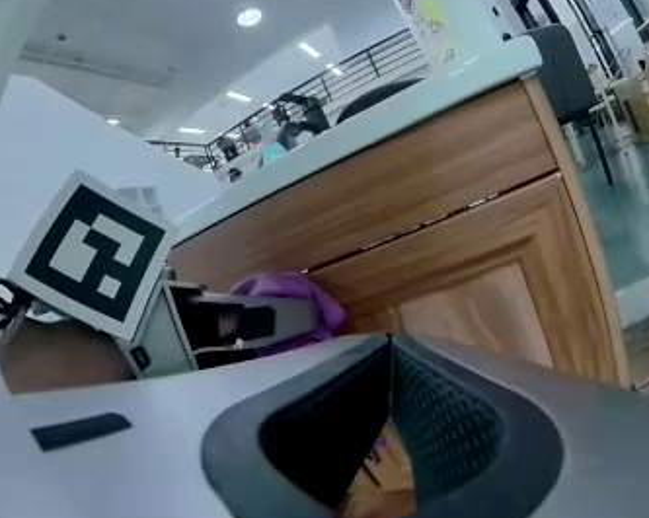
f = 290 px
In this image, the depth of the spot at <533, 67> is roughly fourteen centimetres.
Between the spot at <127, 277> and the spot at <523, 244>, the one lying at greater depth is the spot at <523, 244>.
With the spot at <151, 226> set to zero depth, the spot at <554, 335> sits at five centimetres.
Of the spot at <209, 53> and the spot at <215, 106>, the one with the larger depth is the spot at <215, 106>.
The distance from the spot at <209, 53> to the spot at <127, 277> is six hundred sixty-three centimetres.
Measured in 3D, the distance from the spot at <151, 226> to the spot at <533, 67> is twenty-six centimetres.
